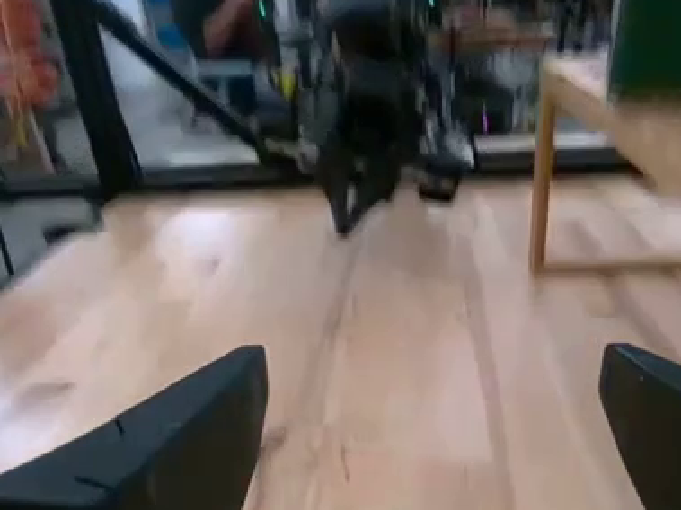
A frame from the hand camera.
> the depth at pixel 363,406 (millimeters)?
I'd estimate 350 millimeters.
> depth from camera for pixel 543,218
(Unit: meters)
Somewhere near 0.460 meters.
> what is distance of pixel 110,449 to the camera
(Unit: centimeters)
6.7 centimeters or so.
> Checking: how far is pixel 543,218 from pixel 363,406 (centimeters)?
Estimated: 22.2 centimeters.
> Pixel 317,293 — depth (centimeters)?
Depth: 48.8 centimeters.
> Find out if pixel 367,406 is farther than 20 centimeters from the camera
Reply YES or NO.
YES
